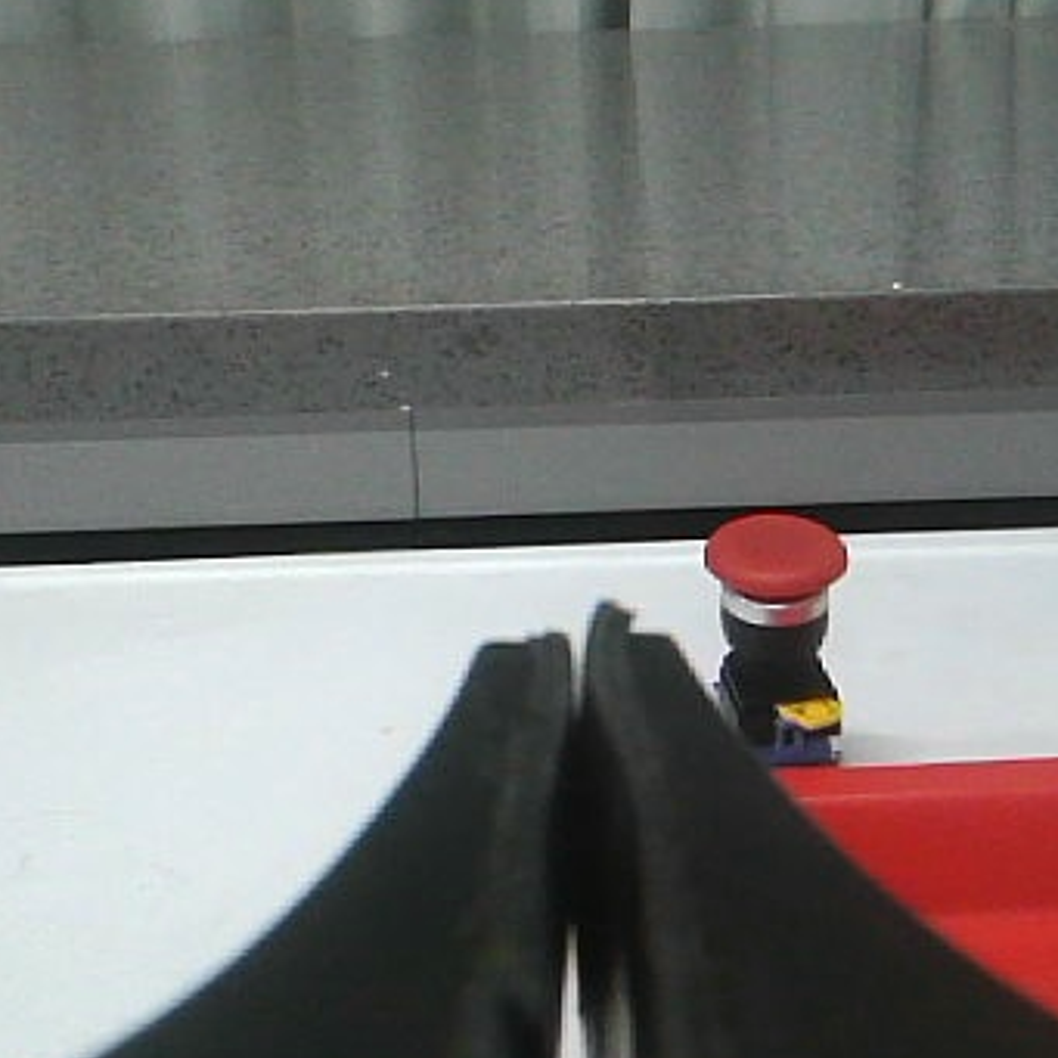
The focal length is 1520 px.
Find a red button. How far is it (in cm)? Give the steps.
Position in the image: (780, 560)
Opposite edges: (705, 556), (845, 556)
Size in the image = 845 - 705 = 140 px
True size: about 3.7 cm
Depth = focal length * true size / size in the image = 1520 * 3.7 / 140 = 40.2 cm
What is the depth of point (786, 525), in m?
0.422
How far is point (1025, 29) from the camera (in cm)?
107.0
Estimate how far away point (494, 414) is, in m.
0.558
